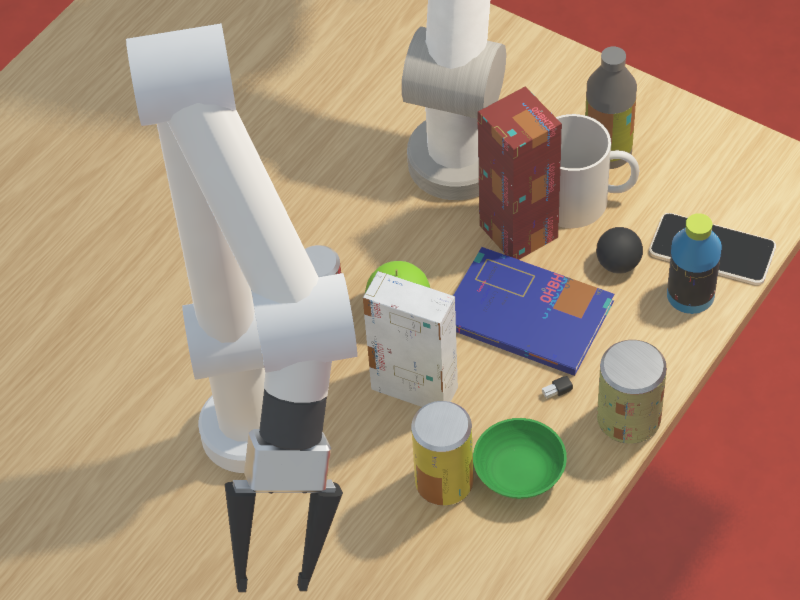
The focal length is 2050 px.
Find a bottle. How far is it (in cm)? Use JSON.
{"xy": [694, 266], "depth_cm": 238.3}
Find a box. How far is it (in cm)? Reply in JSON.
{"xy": [519, 173], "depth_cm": 238.4}
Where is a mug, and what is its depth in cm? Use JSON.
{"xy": [592, 180], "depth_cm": 247.7}
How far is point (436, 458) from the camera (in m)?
2.230
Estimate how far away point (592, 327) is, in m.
2.434
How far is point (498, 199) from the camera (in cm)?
245.4
